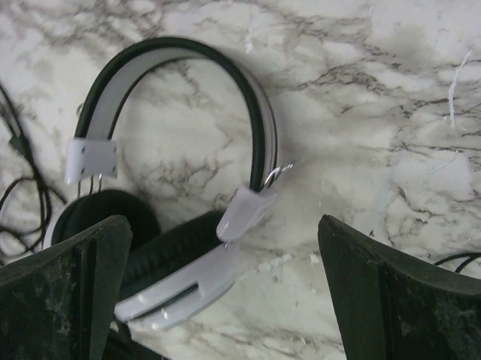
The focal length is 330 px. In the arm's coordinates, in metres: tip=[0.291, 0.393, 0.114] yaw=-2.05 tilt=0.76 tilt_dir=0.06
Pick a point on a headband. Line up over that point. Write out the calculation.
Headband: pixel (166, 55)
Going straight down, the gripper lands at: (263, 194)
Error right in the picture ≈ -0.082 m
Error up in the picture ≈ 0.087 m
Picture right, in the arm's axes = (cos(yaw), sin(yaw)) = (cos(-2.05), sin(-2.05)) = (-0.461, -0.887)
Picture up, in the arm's axes = (-sin(yaw), cos(yaw)) = (0.887, -0.461)
Move = error right · picture right + error up · picture up = -0.082 · (-0.461, -0.887) + 0.087 · (0.887, -0.461) = (0.115, 0.033) m
New position = tip + move = (0.291, 0.393) + (0.115, 0.033) = (0.406, 0.426) m
Distance to move = √(0.115² + 0.033²) = 0.120 m
Lined up already (within 0.02 m)? 0.120 ≥ 0.02, so no
